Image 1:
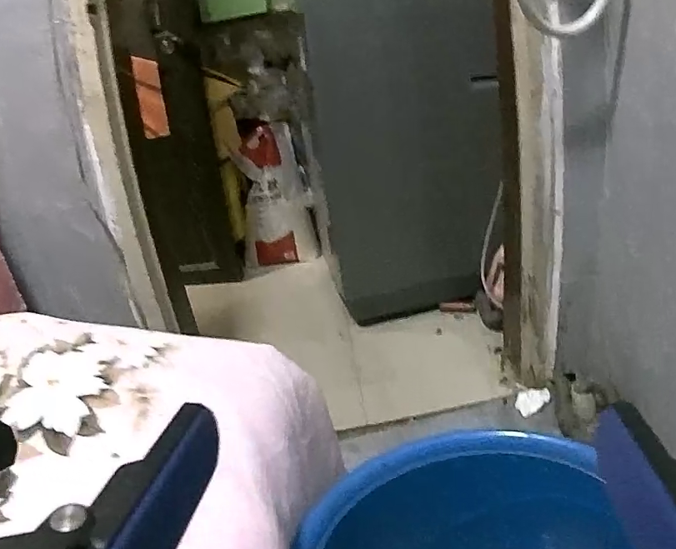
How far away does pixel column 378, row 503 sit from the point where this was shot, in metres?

0.389 m

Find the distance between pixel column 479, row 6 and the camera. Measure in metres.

1.031 m

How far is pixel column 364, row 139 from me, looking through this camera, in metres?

1.124 m

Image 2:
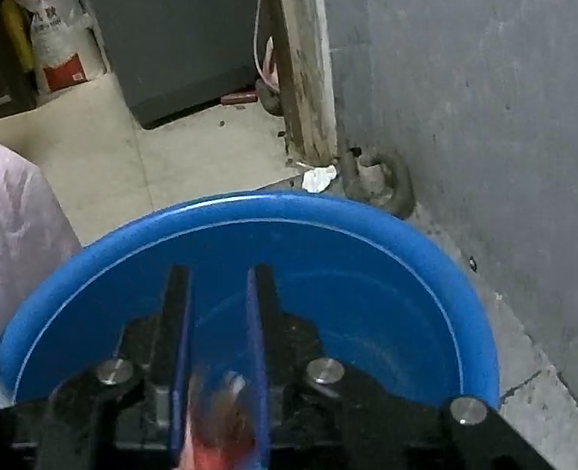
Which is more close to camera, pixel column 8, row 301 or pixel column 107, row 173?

Pixel column 8, row 301

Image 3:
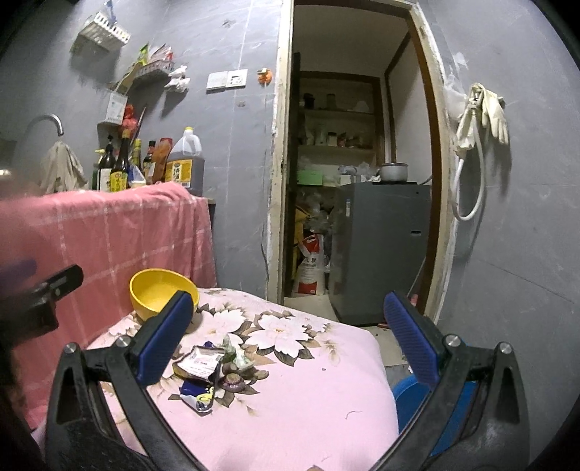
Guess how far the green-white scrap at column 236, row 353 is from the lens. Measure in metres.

0.298 m

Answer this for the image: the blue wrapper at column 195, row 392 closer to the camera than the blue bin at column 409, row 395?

Yep

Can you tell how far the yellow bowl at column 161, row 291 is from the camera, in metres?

0.404 m

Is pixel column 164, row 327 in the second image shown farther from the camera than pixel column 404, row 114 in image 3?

Nope

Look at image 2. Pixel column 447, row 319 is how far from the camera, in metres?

0.233 m

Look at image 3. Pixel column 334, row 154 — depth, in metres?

2.005 m

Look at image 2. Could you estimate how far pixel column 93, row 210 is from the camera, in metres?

0.986 m

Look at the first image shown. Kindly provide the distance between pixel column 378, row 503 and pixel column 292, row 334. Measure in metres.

1.015 m

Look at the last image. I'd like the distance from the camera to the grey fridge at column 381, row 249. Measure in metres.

1.129 m

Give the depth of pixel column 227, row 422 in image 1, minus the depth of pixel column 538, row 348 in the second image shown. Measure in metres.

-0.277 m

